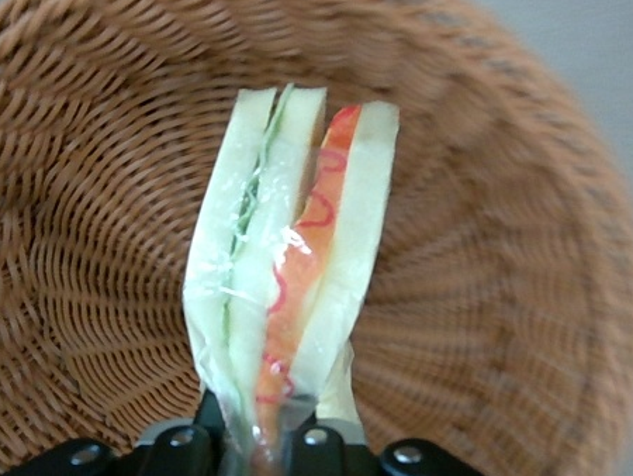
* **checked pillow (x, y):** Not in frame.
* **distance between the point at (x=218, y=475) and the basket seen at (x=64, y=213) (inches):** 6
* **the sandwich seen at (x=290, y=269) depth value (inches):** 5
